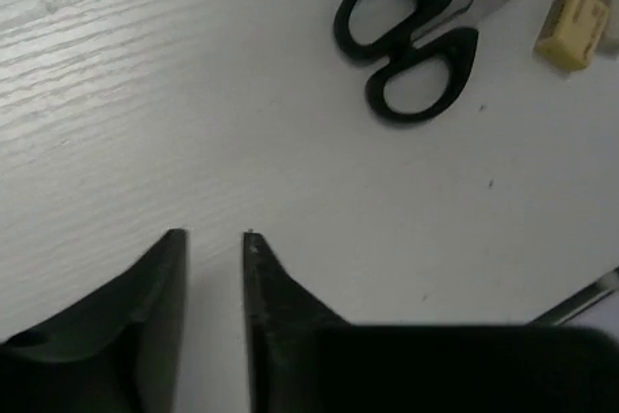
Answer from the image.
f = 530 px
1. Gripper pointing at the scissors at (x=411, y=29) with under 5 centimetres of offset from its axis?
No
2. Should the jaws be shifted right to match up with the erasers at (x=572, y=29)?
Yes
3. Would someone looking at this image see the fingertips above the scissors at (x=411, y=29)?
No
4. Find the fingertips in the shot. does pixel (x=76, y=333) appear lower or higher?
Lower
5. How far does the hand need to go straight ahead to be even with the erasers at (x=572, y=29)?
0.124 metres
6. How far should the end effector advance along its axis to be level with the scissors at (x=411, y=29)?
0.111 metres
